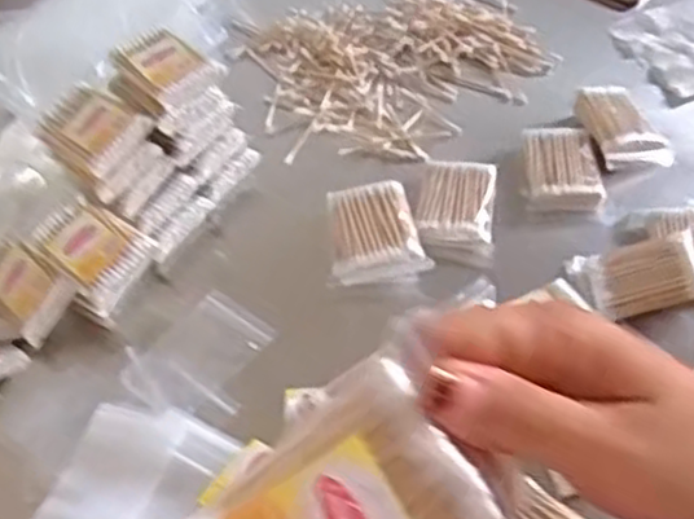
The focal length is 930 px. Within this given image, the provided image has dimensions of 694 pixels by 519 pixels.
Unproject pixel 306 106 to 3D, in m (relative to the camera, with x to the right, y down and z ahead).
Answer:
(-0.036, -0.134, 0.816)

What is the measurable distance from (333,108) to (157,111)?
0.177m

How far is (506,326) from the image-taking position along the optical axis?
268 millimetres

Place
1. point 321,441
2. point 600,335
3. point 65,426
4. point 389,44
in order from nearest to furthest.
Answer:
point 321,441, point 600,335, point 65,426, point 389,44

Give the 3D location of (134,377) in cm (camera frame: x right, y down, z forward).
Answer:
(-14.8, 8.2, 65.8)

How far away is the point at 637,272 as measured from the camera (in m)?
0.653

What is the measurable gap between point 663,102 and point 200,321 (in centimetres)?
42.5

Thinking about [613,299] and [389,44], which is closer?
[613,299]

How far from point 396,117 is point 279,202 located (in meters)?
0.125

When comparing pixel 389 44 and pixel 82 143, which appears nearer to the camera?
pixel 82 143

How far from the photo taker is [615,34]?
835 millimetres

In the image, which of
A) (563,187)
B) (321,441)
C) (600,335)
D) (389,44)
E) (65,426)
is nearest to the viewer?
(321,441)

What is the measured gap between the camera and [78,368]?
2.277ft

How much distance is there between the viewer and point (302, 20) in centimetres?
86.4

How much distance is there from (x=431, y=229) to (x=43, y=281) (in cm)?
28.2

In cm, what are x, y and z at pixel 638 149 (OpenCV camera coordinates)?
(23.0, -8.7, 72.7)

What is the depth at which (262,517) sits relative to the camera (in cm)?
23.6

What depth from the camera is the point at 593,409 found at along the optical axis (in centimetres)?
26.3

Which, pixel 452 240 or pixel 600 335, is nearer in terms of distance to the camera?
pixel 600 335

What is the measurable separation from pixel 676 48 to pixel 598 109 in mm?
130

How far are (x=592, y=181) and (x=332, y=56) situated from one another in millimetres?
266

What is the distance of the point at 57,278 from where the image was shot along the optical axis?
2.172 feet

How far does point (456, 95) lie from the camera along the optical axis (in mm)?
804
